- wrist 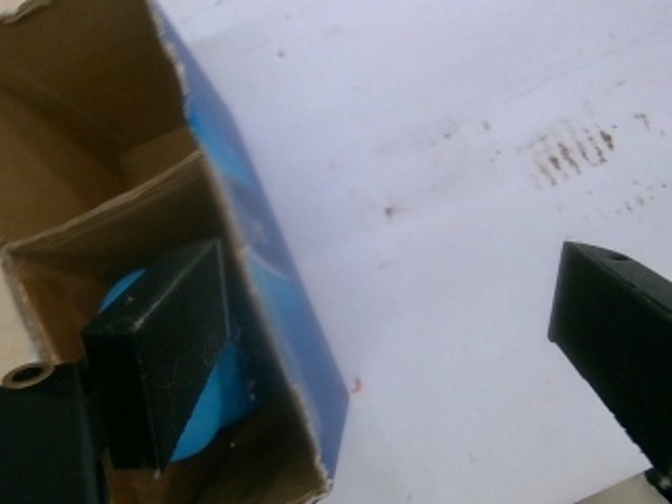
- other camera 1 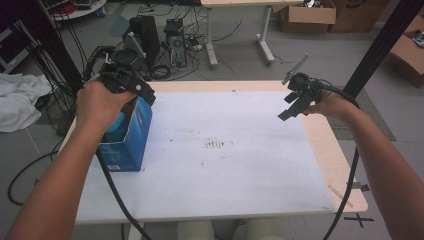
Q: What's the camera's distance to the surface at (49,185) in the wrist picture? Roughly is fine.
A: 25 centimeters or so.
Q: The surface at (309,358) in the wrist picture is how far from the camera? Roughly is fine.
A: It's about 25 centimeters away.
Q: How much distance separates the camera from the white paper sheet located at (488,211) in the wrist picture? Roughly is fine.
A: 35 centimeters or so.
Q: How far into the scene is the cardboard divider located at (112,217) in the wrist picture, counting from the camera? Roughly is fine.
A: That's 20 centimeters.
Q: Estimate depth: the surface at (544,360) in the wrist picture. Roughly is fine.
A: Looks like 34 centimeters.
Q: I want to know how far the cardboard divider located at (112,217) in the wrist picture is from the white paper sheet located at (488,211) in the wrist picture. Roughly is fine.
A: About 26 centimeters, straight-line.
